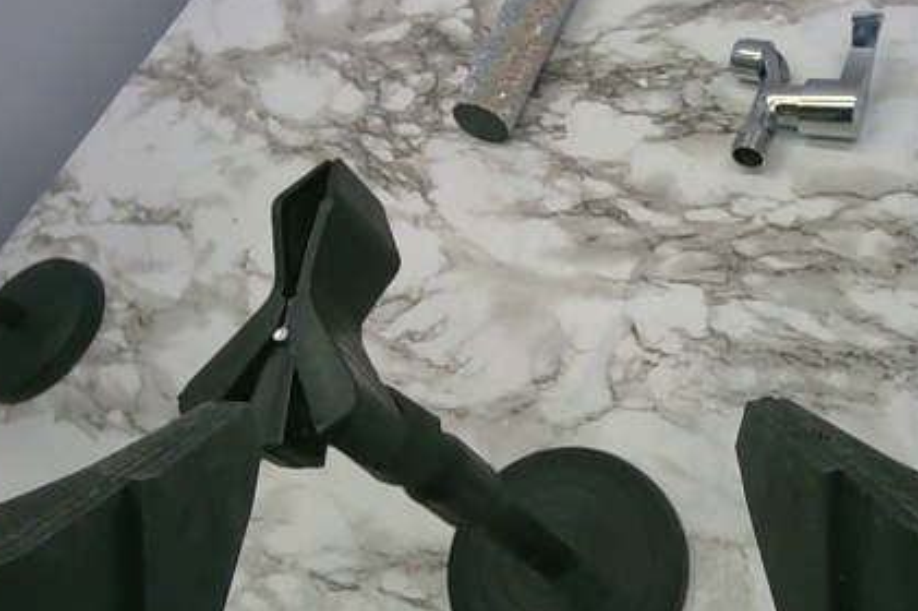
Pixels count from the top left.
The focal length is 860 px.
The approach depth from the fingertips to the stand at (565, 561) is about 72 mm.
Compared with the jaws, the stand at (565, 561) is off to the right.
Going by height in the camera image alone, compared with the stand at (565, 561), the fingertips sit higher.
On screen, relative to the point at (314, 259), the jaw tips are lower.
